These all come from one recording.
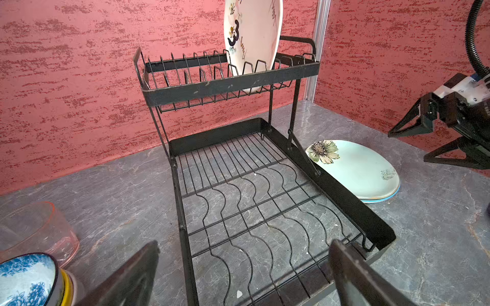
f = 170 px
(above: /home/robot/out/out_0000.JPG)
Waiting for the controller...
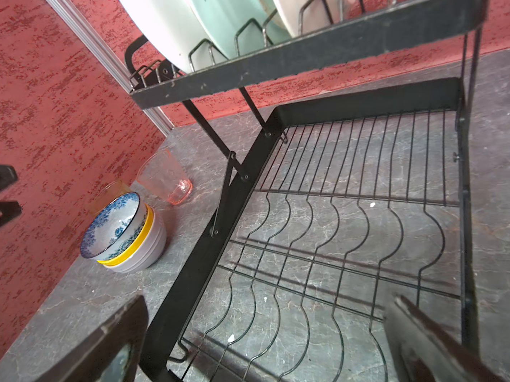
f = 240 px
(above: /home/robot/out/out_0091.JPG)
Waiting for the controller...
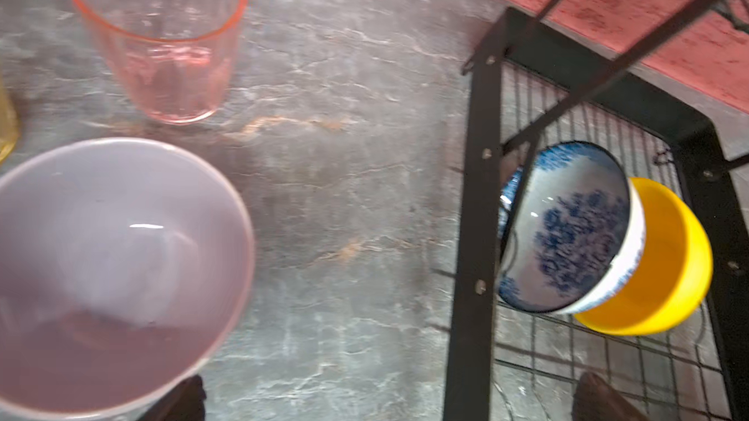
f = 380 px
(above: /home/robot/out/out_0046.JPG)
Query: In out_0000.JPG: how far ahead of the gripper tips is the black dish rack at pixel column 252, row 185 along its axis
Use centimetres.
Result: around 25.3 cm
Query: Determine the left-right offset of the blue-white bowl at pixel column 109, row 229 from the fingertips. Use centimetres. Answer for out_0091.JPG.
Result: 27.6 cm to the left
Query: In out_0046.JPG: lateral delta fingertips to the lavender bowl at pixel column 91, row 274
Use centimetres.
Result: 16.6 cm to the left
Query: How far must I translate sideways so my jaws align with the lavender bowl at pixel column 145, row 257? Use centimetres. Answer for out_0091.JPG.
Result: 19.1 cm to the left
